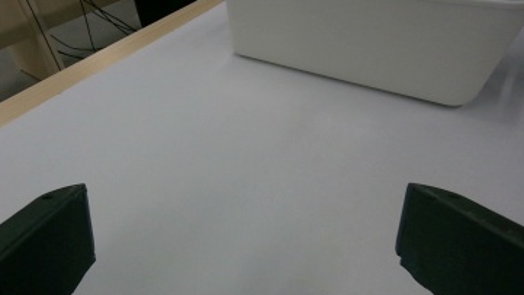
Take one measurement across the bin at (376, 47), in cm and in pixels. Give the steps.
Real span ≈ 26.0 cm
Edges: (234, 51), (505, 51)
Apparent span = 505 - 234 = 271 px
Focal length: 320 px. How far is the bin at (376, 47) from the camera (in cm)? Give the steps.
Depth = focal length * real span / apparent span = 320 * 26.0 / 271 = 30.7 cm
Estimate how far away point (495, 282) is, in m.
0.07
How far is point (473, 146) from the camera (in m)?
0.27
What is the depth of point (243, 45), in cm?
38.5
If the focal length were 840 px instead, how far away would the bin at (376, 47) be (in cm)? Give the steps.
Depth = focal length * real span / apparent span = 840 * 26.0 / 271 = 80.6 cm
